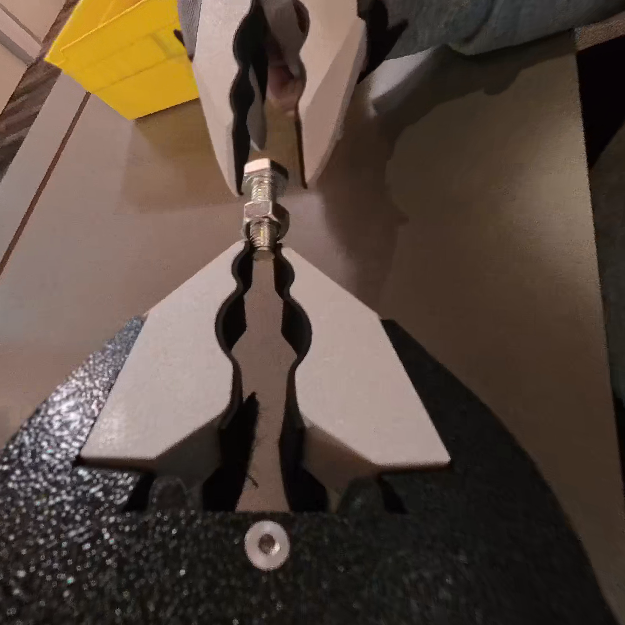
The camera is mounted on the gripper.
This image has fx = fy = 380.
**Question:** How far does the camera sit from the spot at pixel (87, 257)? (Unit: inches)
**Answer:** The spot at pixel (87, 257) sits about 14 in away.

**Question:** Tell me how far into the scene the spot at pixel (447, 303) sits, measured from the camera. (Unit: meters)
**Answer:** It's 0.20 m away.

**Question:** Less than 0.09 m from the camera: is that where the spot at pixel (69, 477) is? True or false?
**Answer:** true

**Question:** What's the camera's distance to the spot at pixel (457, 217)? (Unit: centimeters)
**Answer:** It's roughly 21 cm from the lens.

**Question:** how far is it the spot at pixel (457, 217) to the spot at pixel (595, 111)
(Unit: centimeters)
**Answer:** 15 cm

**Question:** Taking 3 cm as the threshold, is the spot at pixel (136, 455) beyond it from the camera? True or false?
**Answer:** true

